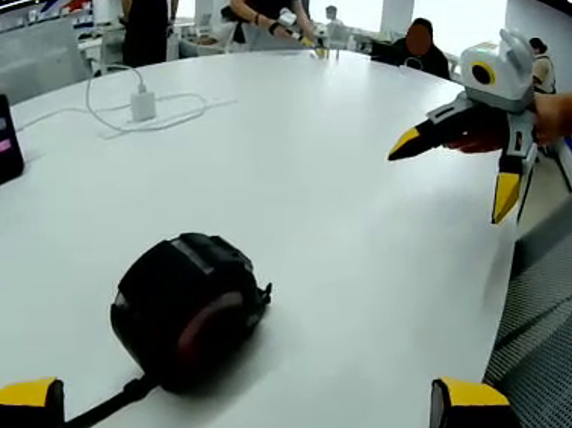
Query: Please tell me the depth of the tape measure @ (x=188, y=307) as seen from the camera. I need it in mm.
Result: about 138 millimetres
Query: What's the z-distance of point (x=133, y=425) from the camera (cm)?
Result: about 14.5 centimetres
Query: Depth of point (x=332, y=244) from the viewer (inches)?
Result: about 12.0 inches
